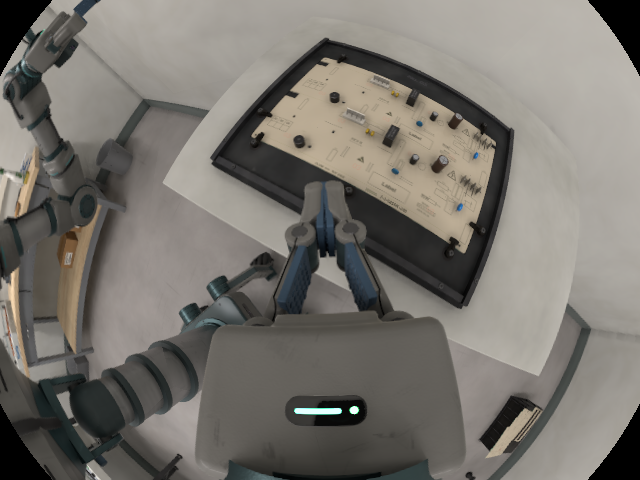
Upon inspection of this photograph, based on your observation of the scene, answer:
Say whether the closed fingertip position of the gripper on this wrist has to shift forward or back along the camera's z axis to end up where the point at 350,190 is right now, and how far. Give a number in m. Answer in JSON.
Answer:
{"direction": "forward", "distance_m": 0.065}

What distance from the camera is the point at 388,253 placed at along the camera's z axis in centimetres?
19.2

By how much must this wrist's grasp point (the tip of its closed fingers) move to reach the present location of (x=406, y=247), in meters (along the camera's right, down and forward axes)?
(0.080, 0.027, 0.062)

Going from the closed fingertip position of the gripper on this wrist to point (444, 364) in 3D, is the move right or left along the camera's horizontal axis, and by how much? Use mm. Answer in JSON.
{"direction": "right", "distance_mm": 29}

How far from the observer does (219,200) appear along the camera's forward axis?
0.748 ft

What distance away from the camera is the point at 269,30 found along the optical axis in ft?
1.270

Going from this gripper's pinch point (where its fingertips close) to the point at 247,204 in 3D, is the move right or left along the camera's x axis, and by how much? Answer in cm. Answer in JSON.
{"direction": "left", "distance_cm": 8.2}

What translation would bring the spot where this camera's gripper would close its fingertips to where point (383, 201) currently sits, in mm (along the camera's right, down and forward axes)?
(59, -18, 69)

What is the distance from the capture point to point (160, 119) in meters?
1.255

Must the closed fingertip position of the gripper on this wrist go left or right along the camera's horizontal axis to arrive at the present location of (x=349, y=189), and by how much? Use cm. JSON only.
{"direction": "right", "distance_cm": 2.5}

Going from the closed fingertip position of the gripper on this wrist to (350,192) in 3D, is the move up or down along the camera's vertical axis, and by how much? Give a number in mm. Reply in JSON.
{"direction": "up", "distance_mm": 26}

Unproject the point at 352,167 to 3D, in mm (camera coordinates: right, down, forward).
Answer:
(33, -74, 211)

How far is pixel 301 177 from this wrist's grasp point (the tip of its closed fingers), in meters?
0.093

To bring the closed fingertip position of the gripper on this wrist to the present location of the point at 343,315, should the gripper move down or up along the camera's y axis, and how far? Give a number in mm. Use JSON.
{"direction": "down", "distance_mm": 42}

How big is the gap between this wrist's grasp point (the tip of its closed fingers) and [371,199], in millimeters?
87

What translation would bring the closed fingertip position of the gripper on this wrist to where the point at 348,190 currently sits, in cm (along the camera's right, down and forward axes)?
(2.4, -2.7, 6.5)

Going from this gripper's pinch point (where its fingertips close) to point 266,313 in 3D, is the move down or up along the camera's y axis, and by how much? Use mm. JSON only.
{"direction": "down", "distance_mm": 49}
